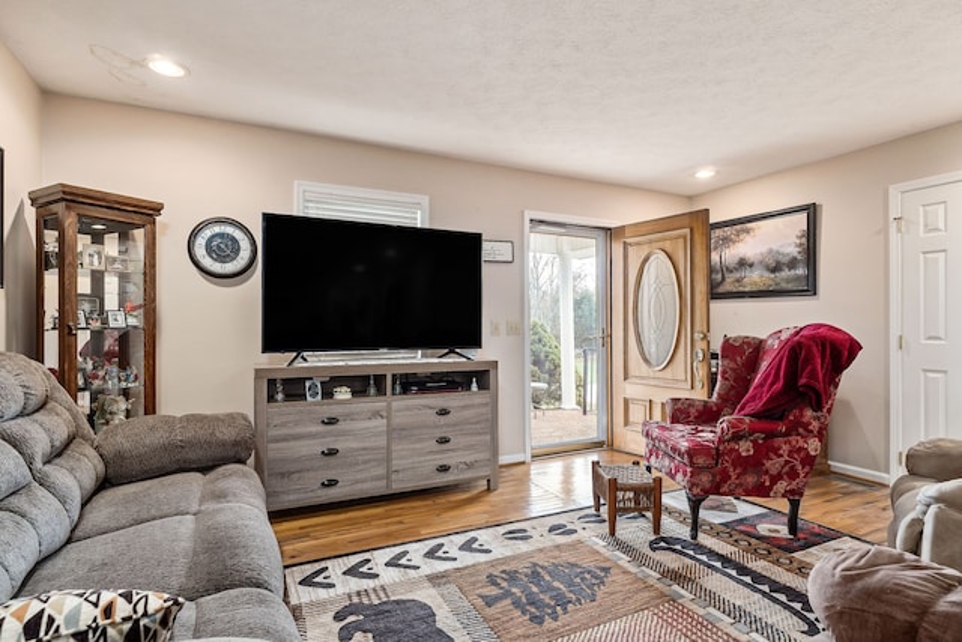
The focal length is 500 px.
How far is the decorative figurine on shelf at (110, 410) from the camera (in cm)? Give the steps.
Endpoints: (100, 394), (100, 431)
Actual span ≈ 19.3 cm
Apparent span = 431 - 394 = 37 px
Distance from the camera = focal length * actual span / apparent span = 500 * 19.3 / 37 = 260.8 cm
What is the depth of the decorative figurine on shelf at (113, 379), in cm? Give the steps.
Endpoints: (112, 359), (114, 396)
Actual span ≈ 19.8 cm
Apparent span = sqrt((114 - 112)^2 + (396 - 359)^2) = 37 px
Distance from the camera = focal length * actual span / apparent span = 500 * 19.8 / 37 = 267.6 cm
